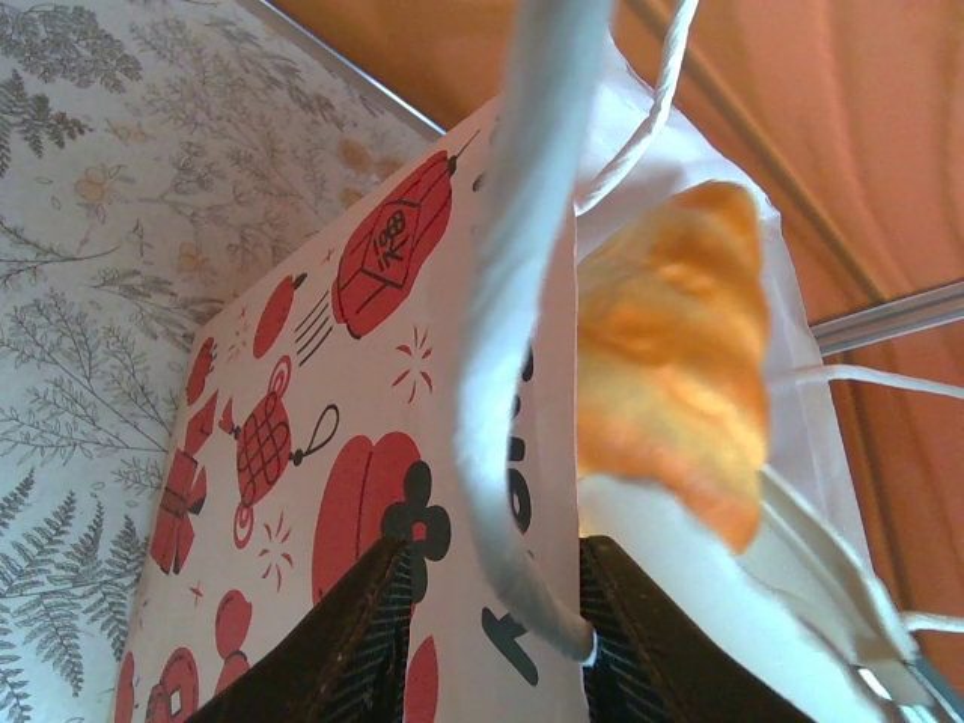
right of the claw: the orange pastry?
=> yes
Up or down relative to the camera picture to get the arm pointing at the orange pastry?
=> up
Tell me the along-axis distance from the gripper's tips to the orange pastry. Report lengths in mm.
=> 58 millimetres
